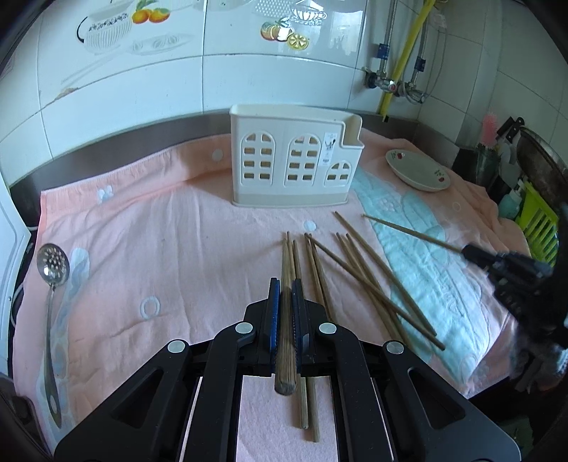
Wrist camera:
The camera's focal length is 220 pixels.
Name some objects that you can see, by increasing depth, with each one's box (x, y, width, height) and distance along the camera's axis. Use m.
white plastic basket: [230, 105, 134, 102]; 0.278 m
white plate: [386, 150, 64, 42]; 0.490 m

